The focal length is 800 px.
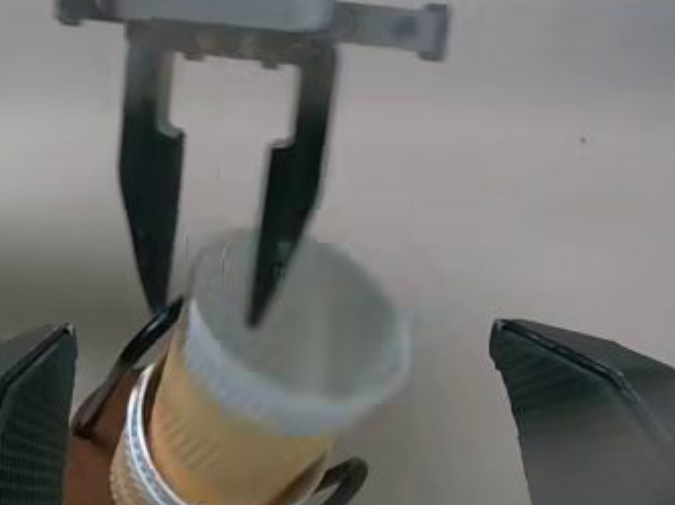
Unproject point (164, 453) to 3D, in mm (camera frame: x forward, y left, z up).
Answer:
(262, 58, -68)

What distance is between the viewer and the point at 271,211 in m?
0.213

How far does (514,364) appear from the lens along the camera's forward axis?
0.104 metres

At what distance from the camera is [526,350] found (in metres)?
0.100

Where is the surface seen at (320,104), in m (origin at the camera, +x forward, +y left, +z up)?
(0.198, 0.005, 0.036)

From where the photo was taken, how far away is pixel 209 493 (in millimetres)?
262

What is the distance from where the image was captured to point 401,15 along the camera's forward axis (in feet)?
0.623

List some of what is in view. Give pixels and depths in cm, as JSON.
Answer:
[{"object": "paper cups", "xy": [271, 394], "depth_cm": 21.0}]

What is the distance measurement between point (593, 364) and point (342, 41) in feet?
0.384

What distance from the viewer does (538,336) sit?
0.098 metres

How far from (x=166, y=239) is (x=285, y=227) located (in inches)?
1.44

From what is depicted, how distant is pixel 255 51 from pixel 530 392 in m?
0.106

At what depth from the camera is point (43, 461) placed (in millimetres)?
83

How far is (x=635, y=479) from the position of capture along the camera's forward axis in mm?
76
